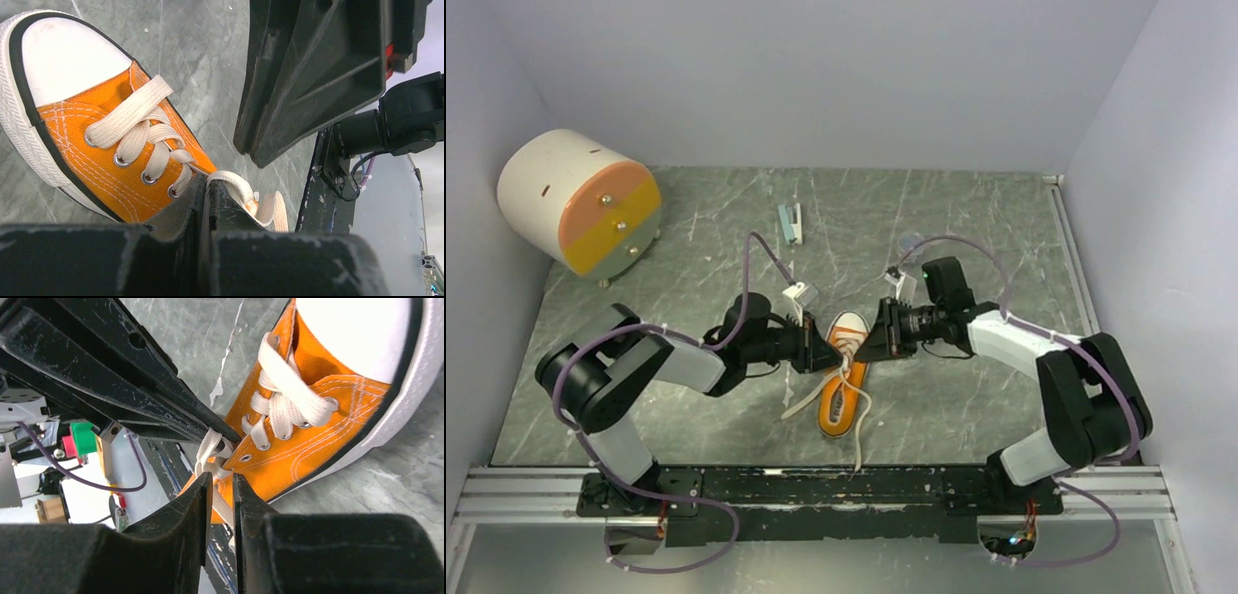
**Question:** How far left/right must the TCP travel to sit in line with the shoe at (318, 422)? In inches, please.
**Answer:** Right 1.8 inches.

